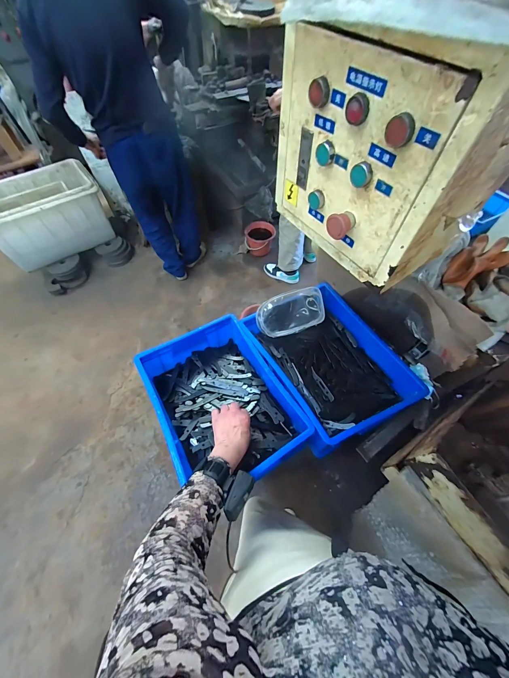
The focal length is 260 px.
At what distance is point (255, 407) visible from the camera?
667 millimetres

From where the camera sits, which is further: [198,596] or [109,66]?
[109,66]

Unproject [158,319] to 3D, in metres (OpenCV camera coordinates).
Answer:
(-0.610, -0.125, 1.668)

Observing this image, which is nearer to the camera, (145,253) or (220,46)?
(220,46)

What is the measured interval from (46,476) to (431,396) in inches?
62.96

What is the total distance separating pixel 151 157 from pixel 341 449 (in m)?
1.631

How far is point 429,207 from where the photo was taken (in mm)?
305

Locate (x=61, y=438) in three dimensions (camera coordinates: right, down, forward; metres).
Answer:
(-0.937, 0.485, 1.271)

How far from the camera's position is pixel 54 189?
1784 millimetres

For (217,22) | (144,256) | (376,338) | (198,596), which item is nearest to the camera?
(198,596)

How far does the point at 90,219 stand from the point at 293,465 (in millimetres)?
1921

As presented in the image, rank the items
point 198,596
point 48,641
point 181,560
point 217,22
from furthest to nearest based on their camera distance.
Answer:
point 217,22 → point 48,641 → point 181,560 → point 198,596

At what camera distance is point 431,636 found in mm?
208

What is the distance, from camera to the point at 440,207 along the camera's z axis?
0.315 m

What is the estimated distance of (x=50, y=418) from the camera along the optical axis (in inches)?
54.21

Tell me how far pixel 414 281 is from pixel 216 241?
5.780 ft

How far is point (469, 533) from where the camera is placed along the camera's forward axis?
1.600 ft

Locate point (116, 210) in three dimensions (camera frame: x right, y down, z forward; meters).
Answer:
(-1.074, -0.998, 2.033)

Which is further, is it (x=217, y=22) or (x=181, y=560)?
(x=217, y=22)

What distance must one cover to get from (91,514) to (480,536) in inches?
53.81

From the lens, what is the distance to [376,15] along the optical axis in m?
0.242

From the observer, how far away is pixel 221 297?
71.85 inches

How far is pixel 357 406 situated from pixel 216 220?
1.922 metres
